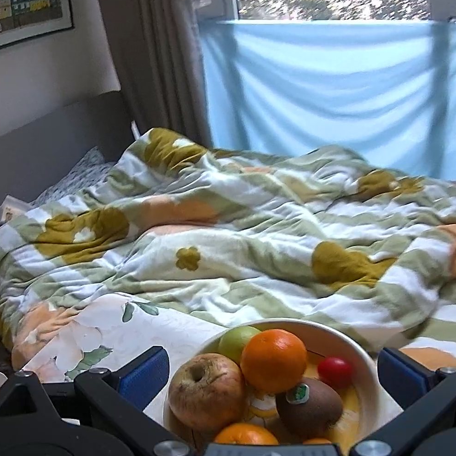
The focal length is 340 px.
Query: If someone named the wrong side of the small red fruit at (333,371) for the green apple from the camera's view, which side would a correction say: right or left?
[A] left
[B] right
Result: [A]
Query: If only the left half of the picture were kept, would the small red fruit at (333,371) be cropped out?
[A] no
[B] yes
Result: [B]
